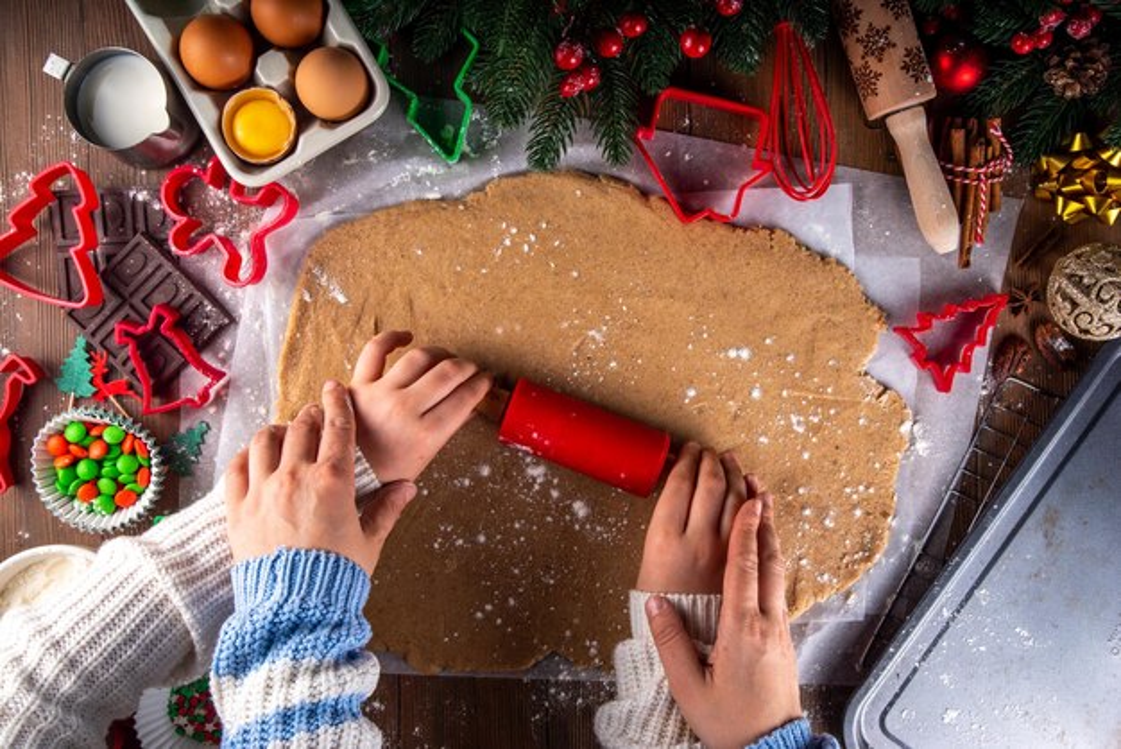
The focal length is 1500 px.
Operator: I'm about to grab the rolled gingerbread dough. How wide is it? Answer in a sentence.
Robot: The real width of the rolled gingerbread dough is roughly 34.0 cm.
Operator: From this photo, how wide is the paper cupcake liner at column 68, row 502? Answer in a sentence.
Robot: A grasp on the paper cupcake liner at column 68, row 502 requires a jaw opening of about 7.2 cm.
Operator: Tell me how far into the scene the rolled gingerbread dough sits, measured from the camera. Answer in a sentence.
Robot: The range from the camera to the rolled gingerbread dough is 82.5 cm.
